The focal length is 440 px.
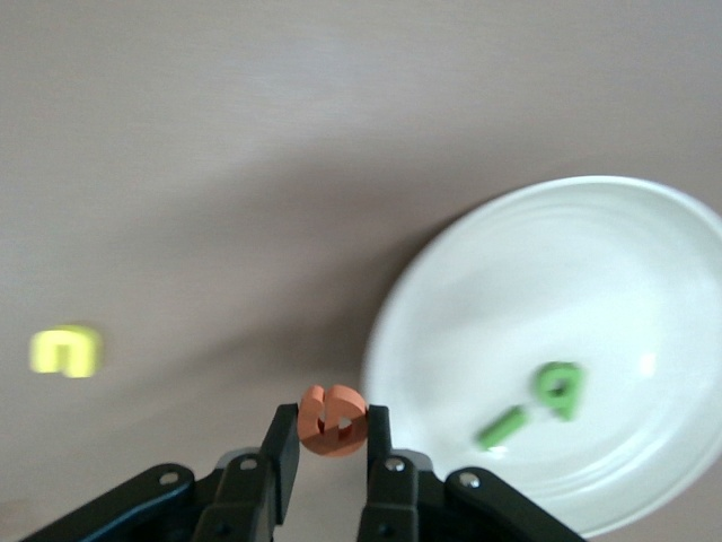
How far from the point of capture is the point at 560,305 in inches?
8.89

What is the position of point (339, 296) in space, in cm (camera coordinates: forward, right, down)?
(22.1, -1.3, 1.2)

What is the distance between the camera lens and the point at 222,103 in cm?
19.5

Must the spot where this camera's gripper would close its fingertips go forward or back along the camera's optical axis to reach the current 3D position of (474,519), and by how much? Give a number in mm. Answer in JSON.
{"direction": "back", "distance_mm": 64}

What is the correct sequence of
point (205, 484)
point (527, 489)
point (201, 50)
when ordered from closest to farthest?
point (205, 484) < point (201, 50) < point (527, 489)

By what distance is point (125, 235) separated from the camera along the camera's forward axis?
0.207m

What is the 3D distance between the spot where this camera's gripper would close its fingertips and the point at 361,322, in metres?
0.071

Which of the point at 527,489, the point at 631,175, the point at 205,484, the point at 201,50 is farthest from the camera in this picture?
the point at 527,489

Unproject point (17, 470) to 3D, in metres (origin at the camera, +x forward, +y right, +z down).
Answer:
(0.235, -0.187, 0.107)

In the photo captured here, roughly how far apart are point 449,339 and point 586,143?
11.7 centimetres

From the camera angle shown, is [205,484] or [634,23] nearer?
[205,484]

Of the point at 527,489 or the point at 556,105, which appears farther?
the point at 527,489

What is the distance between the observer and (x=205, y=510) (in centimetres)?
9.3

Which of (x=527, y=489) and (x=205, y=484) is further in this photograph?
(x=527, y=489)

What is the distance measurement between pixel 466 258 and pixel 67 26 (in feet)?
0.664

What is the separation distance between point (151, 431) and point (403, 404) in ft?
0.448

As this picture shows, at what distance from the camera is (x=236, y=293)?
217 mm

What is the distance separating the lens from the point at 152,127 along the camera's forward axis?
19.5cm

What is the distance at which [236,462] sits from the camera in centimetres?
11.8

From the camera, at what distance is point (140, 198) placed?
0.203 m

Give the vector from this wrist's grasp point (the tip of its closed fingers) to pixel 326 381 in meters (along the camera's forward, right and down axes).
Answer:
(0.069, -0.009, -0.002)

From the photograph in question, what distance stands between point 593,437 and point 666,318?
0.077m

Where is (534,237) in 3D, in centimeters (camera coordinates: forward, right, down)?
(21.4, 8.4, -1.7)

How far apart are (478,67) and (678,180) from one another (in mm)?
117

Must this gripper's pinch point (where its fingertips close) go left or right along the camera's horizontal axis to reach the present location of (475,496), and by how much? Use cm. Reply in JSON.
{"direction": "right", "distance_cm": 3.7}

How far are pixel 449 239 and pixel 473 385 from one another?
0.088 m

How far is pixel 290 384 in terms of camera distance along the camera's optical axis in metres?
0.232
